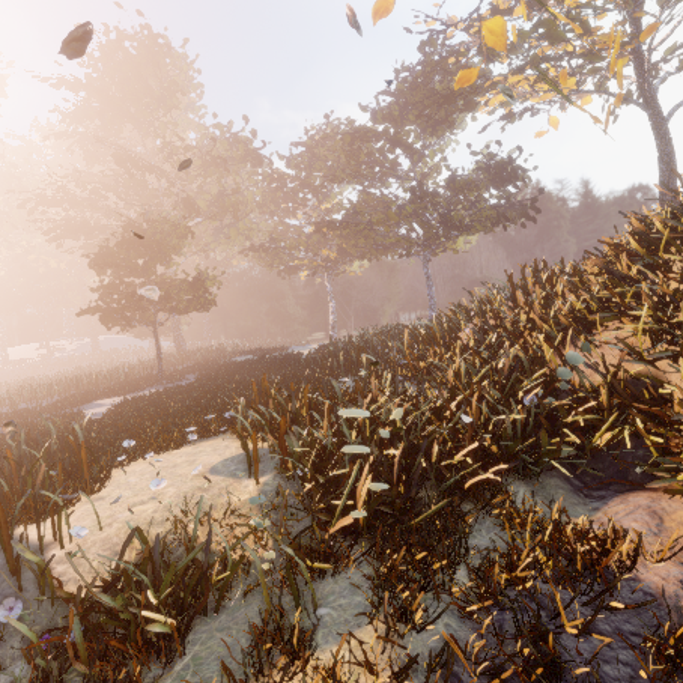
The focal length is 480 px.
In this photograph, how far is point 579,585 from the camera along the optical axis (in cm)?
520

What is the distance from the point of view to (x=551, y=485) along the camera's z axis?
8.05 meters

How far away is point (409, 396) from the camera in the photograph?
33.1ft

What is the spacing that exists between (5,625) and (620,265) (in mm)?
11996

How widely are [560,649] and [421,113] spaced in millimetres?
29193

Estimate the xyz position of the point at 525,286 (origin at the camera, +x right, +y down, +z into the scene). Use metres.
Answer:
(5.87, -1.84, 15.86)

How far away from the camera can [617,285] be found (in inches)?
387

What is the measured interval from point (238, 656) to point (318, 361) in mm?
15783

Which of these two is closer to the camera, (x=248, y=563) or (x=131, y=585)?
(x=131, y=585)

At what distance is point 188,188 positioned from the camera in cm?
4580

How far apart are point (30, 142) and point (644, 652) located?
8006cm

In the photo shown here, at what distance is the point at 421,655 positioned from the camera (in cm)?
473

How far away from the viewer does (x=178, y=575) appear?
573 centimetres

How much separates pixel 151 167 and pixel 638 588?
3470cm

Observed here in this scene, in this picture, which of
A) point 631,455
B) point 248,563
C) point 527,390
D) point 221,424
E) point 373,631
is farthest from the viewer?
point 221,424

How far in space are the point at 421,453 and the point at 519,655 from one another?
312 centimetres

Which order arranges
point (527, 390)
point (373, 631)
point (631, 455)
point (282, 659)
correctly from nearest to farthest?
point (282, 659), point (373, 631), point (631, 455), point (527, 390)

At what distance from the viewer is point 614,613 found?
16.5 feet

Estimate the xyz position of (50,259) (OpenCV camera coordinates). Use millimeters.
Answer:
(-36364, -10305, 56988)

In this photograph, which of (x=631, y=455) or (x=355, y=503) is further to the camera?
(x=631, y=455)

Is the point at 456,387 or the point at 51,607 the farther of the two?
the point at 456,387

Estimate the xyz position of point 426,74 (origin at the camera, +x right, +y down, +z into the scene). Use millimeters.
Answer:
(5370, -17193, 30095)

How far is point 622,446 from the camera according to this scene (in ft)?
26.9
